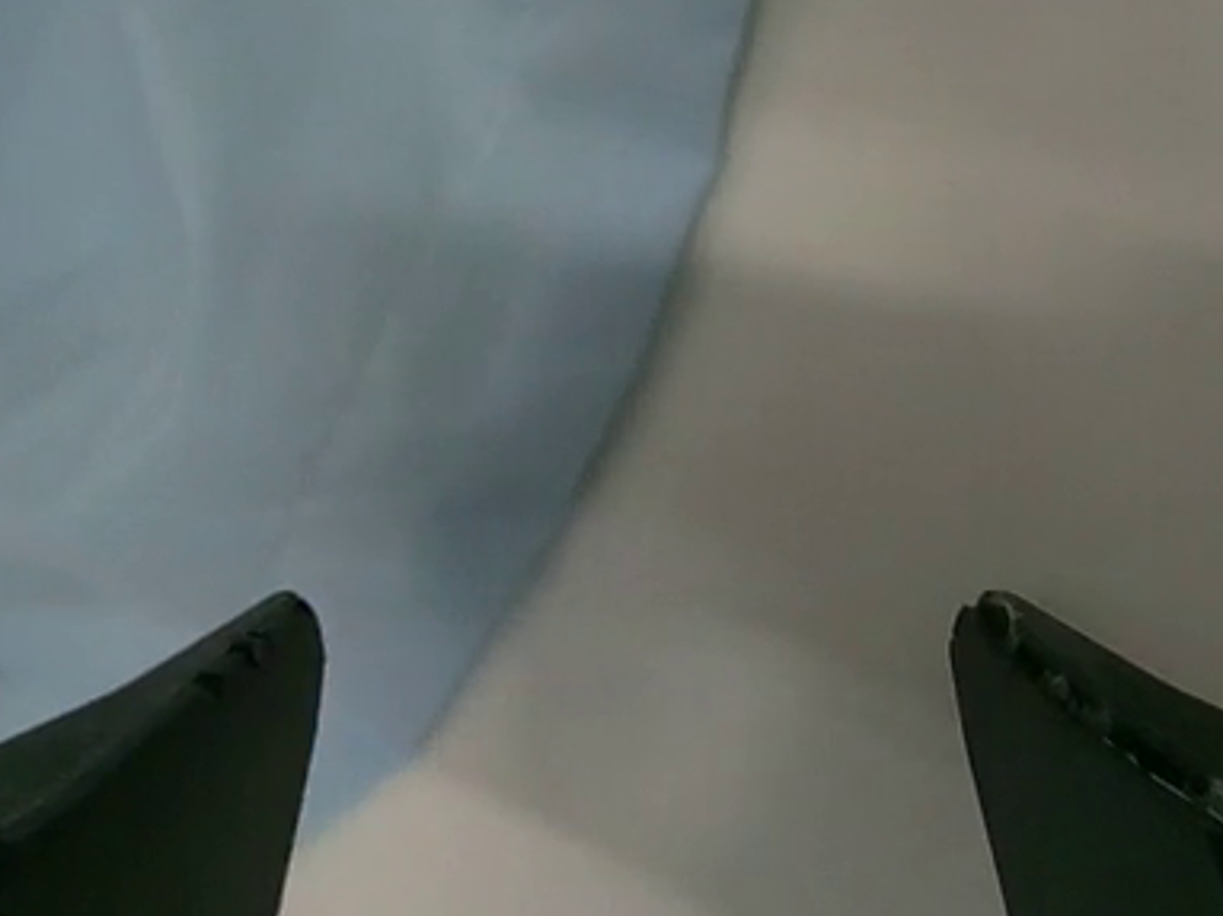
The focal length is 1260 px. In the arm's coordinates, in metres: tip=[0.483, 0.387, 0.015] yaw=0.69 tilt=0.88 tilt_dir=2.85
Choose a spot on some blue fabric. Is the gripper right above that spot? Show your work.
Blue fabric: pixel (177, 65)
Where the gripper would land: (724, 582)
Gap right in the picture ≈ -0.089 m
Gap up in the picture ≈ 0.072 m
Picture right, in the arm's axes = (cos(yaw), sin(yaw)) = (cos(0.69), sin(0.69)) = (0.771, 0.637)
Picture up, in the arm's axes = (-sin(yaw), cos(yaw)) = (-0.637, 0.771)
Move = gap right × picture right + gap up × picture up = -0.089 × (0.771, 0.637) + 0.072 × (-0.637, 0.771) = (-0.114, -0.001) m
Target = tip + move = (0.483, 0.387) + (-0.114, -0.001) = (0.369, 0.386) m
Distance to move = √((-0.114)² + (-0.001)²) = 0.114 m
Lined up (within 0.02 m)? 0.114 ≥ 0.02, so no
